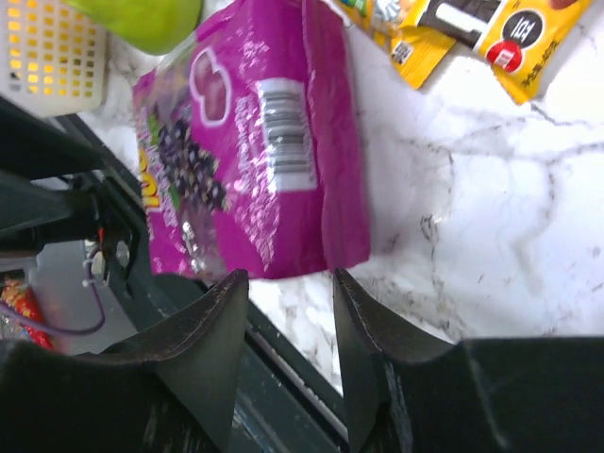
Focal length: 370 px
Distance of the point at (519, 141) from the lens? Roughly 154 mm
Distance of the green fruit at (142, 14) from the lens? Roughly 254 mm
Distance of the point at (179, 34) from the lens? Roughly 276 mm
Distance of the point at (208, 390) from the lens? Roughly 84 mm
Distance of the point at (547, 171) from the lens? Roughly 149 mm
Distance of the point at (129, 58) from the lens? Roughly 372 mm
